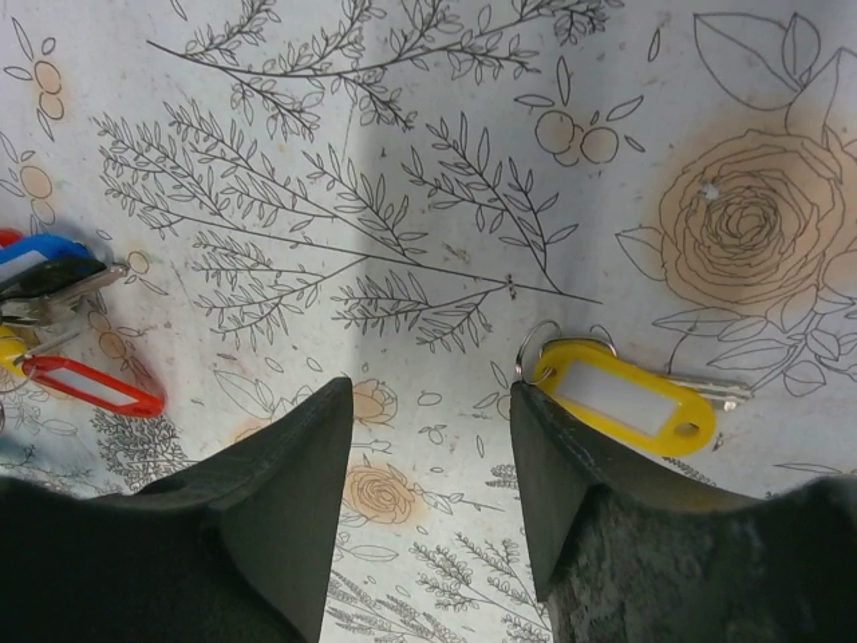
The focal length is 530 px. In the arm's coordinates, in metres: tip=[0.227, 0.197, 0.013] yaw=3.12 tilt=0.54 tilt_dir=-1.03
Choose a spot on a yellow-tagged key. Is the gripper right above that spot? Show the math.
Yellow-tagged key: at (623, 402)
Spot straight below the gripper: (440, 377)
Offset right in the picture ≈ 0.052 m
Offset up in the picture ≈ 0.001 m
Picture right, in the arm's axes = (cos(yaw), sin(yaw)) = (cos(3.12), sin(3.12)) = (-1.000, 0.022)
Picture up, in the arm's axes = (-sin(yaw), cos(yaw)) = (-0.022, -1.000)
Move = offset right × picture right + offset up × picture up = 0.052 × (-1.000, 0.022) + 0.001 × (-0.022, -1.000) = (-0.052, 0.000) m
New position = tip + move = (0.227, 0.197) + (-0.052, 0.000) = (0.175, 0.197) m
Length of the move = √((-0.052)² + 0.000²) = 0.052 m
Lined up (within 0.02 m)? 0.052 ≥ 0.02, so no
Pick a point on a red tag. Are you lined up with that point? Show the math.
Red tag: at (95, 386)
Spot straight below the gripper: (440, 377)
Offset right in the picture ≈ -0.121 m
Offset up in the picture ≈ -0.015 m
Picture right, in the arm's axes = (cos(yaw), sin(yaw)) = (cos(3.12), sin(3.12)) = (-1.000, 0.022)
Picture up, in the arm's axes = (-sin(yaw), cos(yaw)) = (-0.022, -1.000)
Move = offset right × picture right + offset up × picture up = -0.121 × (-1.000, 0.022) + (-0.015) × (-0.022, -1.000) = (0.121, 0.012) m
New position = tip + move = (0.227, 0.197) + (0.121, 0.012) = (0.348, 0.209) m
Length of the move = √(0.121² + 0.012²) = 0.122 m
Lined up (within 0.02 m)? 0.122 ≥ 0.02, so no
